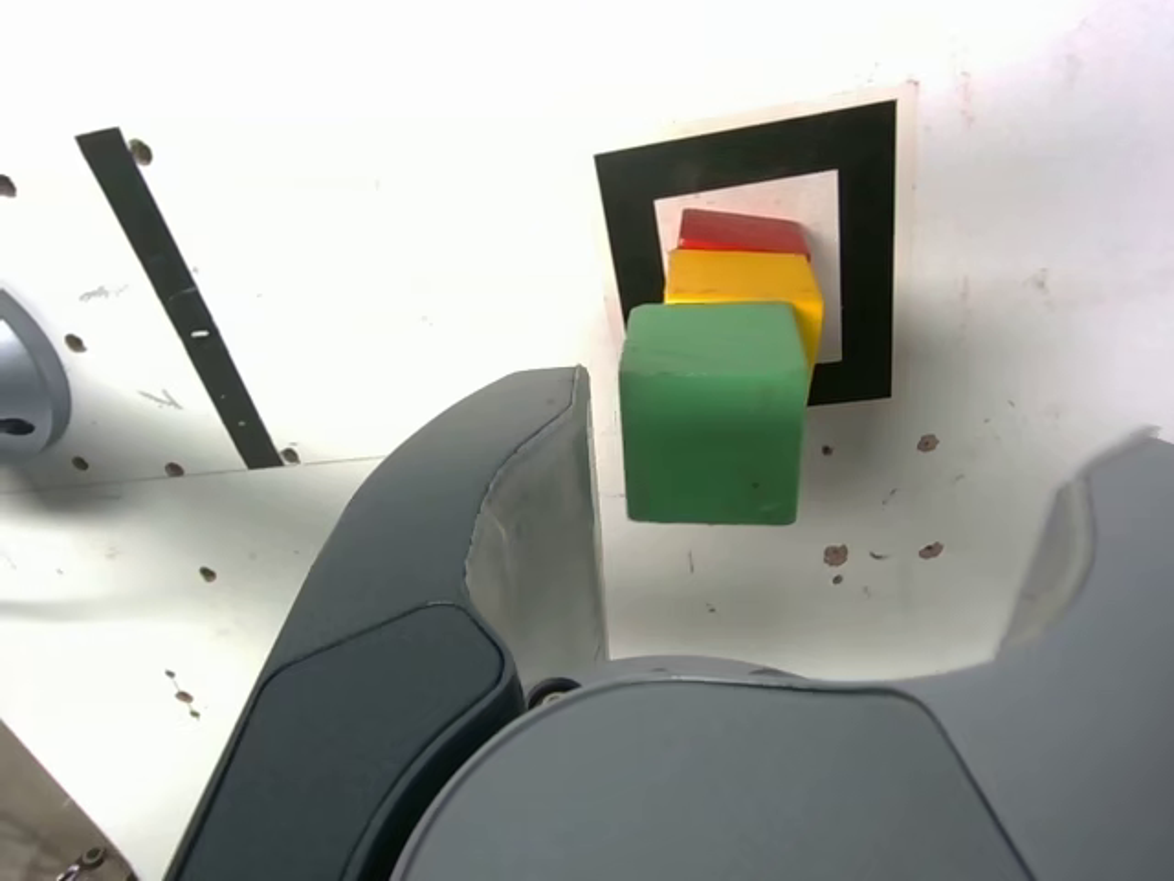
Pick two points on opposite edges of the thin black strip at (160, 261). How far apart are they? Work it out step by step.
Physical span ≈ 14.7 cm
Endpoints: (96, 133), (263, 466)
Span in pixels = √((263 - 96)² + (466 - 133)²) = 373 px
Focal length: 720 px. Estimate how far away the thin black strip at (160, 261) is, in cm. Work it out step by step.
Depth = focal length × physical span / span in pixels = 720 × 14.7 / 373 = 28.4 cm
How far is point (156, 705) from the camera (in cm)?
44.9
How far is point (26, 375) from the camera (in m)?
0.311
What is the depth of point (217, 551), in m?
0.368
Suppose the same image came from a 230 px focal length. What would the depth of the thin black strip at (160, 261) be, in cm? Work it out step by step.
Depth = focal length × physical span / span in pixels = 230 × 14.7 / 373 = 9.1 cm
